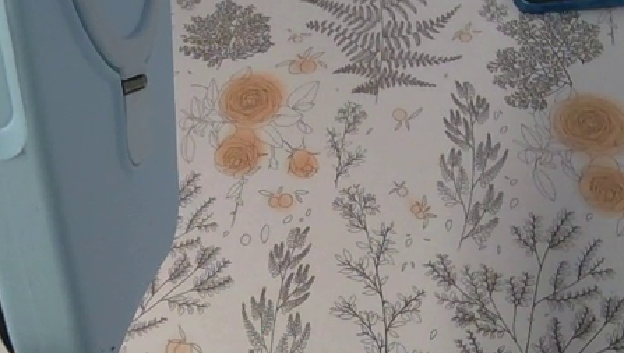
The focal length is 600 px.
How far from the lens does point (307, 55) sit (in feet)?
1.288

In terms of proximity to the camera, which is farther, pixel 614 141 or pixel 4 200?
pixel 614 141

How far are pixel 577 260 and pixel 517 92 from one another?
10.7cm

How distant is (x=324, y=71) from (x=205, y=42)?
3.32 inches

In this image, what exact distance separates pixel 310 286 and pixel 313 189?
58 mm

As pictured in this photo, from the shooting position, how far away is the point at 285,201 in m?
0.340

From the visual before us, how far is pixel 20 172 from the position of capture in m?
0.074

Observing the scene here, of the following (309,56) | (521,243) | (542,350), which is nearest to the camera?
(542,350)

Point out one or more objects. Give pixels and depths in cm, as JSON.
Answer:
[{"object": "case", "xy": [55, 109], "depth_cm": 7.7}]

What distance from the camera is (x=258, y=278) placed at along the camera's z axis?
0.317 meters

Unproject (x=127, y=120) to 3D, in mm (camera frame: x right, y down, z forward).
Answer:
(-34, -10, 106)

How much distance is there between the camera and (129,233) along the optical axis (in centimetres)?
10.6

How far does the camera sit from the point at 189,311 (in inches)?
12.12

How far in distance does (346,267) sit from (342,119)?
0.095m

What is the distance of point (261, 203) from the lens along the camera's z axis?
1.114ft

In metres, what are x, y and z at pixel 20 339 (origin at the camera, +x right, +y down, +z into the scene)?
(-0.042, 0.023, 0.080)

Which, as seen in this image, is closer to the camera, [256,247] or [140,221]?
[140,221]

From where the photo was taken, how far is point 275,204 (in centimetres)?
33.9
